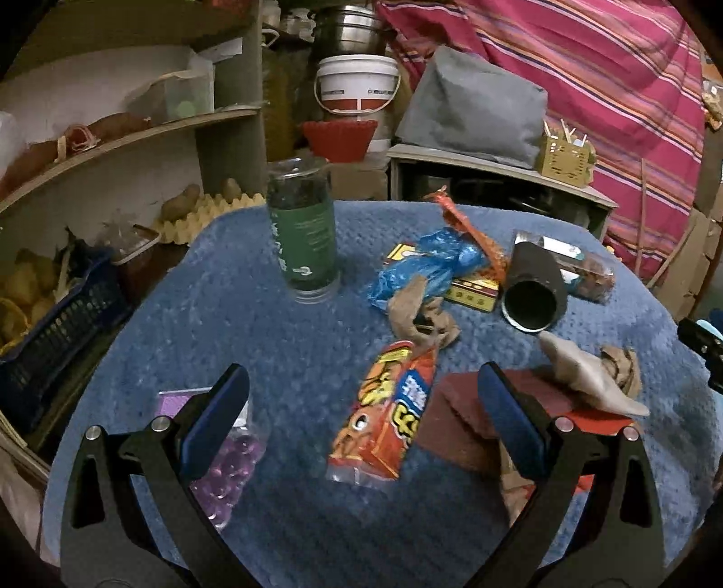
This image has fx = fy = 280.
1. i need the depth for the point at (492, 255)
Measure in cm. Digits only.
25
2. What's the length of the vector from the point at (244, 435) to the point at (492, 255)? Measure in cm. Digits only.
26
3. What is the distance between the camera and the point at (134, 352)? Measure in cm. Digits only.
20
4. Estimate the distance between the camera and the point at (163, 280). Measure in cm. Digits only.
30
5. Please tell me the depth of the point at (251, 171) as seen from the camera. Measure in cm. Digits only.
72
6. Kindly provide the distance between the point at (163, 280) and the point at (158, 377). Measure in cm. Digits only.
17
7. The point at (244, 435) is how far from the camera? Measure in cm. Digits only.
15
